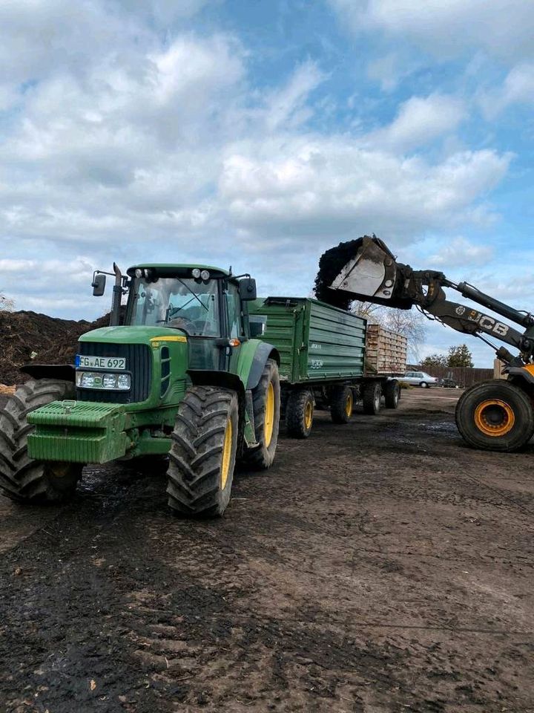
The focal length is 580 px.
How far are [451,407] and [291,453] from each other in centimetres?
1419

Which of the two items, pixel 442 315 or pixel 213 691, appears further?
pixel 442 315

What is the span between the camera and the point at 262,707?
262 centimetres

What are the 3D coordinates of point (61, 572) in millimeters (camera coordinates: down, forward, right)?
(1466, 3959, -1395)

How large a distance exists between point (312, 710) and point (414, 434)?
1069cm

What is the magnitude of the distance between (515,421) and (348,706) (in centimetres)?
903

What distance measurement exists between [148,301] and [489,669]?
15.2 feet

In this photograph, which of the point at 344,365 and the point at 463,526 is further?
the point at 344,365

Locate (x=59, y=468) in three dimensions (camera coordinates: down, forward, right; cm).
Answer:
(103, 541, -192)

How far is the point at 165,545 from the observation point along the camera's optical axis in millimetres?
4551

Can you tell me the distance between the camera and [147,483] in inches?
261

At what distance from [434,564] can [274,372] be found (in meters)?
3.78

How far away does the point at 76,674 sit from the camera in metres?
2.78

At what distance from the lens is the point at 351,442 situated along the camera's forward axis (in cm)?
1093

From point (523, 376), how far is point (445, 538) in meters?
6.50

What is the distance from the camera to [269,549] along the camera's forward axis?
462cm

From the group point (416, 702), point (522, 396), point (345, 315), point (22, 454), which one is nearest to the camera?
point (416, 702)

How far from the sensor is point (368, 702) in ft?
8.80

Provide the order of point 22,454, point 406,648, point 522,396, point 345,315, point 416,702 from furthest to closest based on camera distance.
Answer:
point 345,315 → point 522,396 → point 22,454 → point 406,648 → point 416,702

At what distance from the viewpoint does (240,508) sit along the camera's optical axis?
5.77 meters

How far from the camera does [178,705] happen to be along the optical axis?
8.51 ft

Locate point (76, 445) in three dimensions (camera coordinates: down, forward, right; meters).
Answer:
(0.69, 4.52, -1.47)

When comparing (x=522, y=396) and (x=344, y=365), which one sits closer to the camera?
(x=522, y=396)
